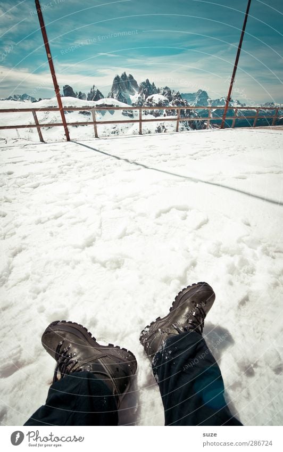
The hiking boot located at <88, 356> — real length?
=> Around 0.29 m.
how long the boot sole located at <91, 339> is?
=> Around 0.30 m.
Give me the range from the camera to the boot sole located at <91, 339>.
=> Around 0.72 m.
